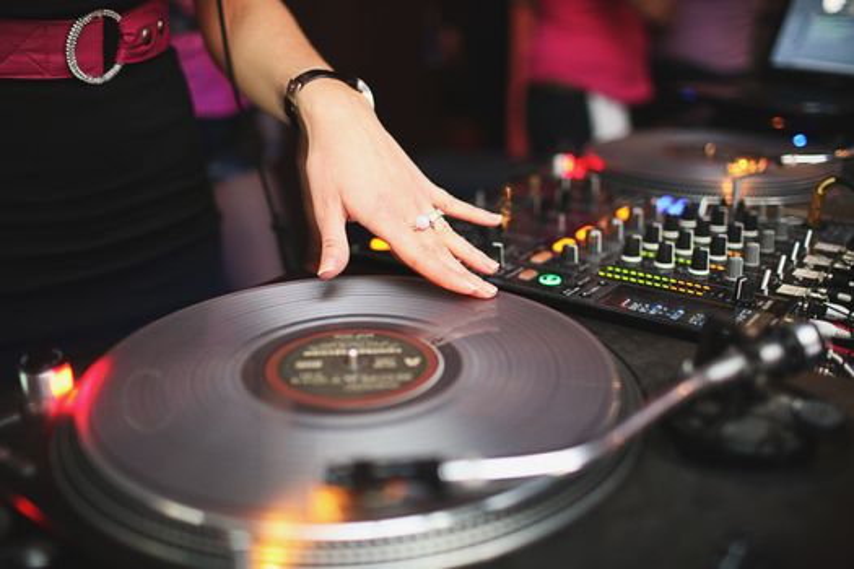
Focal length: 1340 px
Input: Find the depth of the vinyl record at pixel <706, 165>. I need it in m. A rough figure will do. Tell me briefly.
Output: About 1.36 m.
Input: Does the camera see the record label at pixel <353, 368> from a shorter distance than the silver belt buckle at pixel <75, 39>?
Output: Yep
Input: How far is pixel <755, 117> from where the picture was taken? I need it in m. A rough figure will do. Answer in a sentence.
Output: I'd say 1.54 m.
